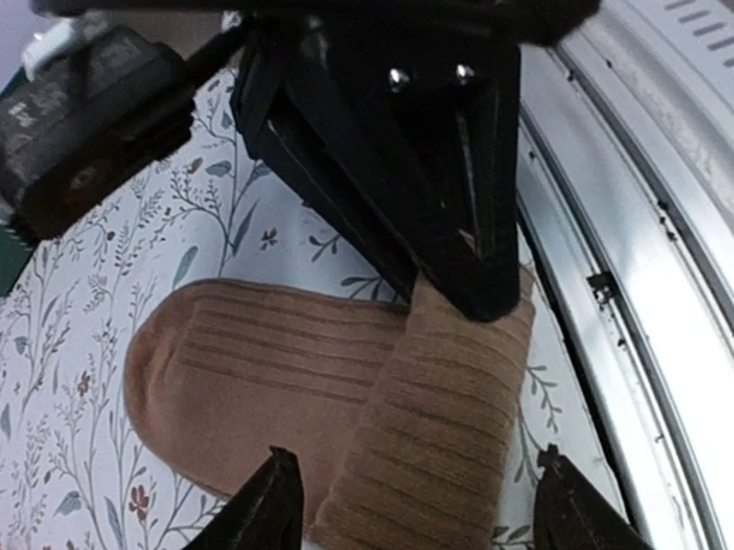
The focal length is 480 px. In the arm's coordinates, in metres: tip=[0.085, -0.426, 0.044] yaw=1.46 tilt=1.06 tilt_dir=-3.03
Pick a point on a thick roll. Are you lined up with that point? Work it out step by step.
Thick roll: pixel (434, 440)
Where the gripper would land if lowered straight down: (430, 480)
Offset right in the image ≈ 0.002 m
Offset up in the image ≈ 0.009 m
Image right, in the arm's axes = (cos(yaw), sin(yaw)) = (cos(1.46), sin(1.46)) = (0.111, 0.994)
Image up, in the arm's axes = (-sin(yaw), cos(yaw)) = (-0.994, 0.111)
Move = offset right × image right + offset up × image up = 0.002 × (0.111, 0.994) + 0.009 × (-0.994, 0.111) = (-0.009, 0.003) m
Target = tip + move = (0.085, -0.426) + (-0.009, 0.003) = (0.076, -0.423) m
Length of the move = √((-0.009)² + 0.003²) = 0.009 m
Lined up (within 0.02 m)? 0.009 < 0.02, so yes
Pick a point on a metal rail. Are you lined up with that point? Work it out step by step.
Metal rail: pixel (703, 328)
Where the gripper would land if lowered straight down: (430, 480)
Offset right in the image ≈ 0.073 m
Offset up in the image ≈ 0.034 m
Image right, in the arm's axes = (cos(yaw), sin(yaw)) = (cos(1.46), sin(1.46)) = (0.111, 0.994)
Image up, in the arm's axes = (-sin(yaw), cos(yaw)) = (-0.994, 0.111)
Move = offset right × image right + offset up × image up = 0.073 × (0.111, 0.994) + 0.034 × (-0.994, 0.111) = (-0.026, 0.076) m
Target = tip + move = (0.085, -0.426) + (-0.026, 0.076) = (0.059, -0.350) m
Length of the move = √((-0.026)² + 0.076²) = 0.080 m
Lined up (within 0.02 m)? 0.080 ≥ 0.02, so no
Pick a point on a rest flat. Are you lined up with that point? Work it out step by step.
Rest flat: pixel (252, 371)
Where the gripper would land if lowered straight down: (430, 480)
Offset right in the image ≈ -0.077 m
Offset up in the image ≈ 0.040 m
Image right, in the arm's axes = (cos(yaw), sin(yaw)) = (cos(1.46), sin(1.46)) = (0.111, 0.994)
Image up, in the arm's axes = (-sin(yaw), cos(yaw)) = (-0.994, 0.111)
Move = offset right × image right + offset up × image up = -0.077 × (0.111, 0.994) + 0.040 × (-0.994, 0.111) = (-0.048, -0.072) m
Target = tip + move = (0.085, -0.426) + (-0.048, -0.072) = (0.037, -0.498) m
Length of the move = √((-0.048)² + (-0.072)²) = 0.087 m
Lined up (within 0.02 m)? 0.087 ≥ 0.02, so no
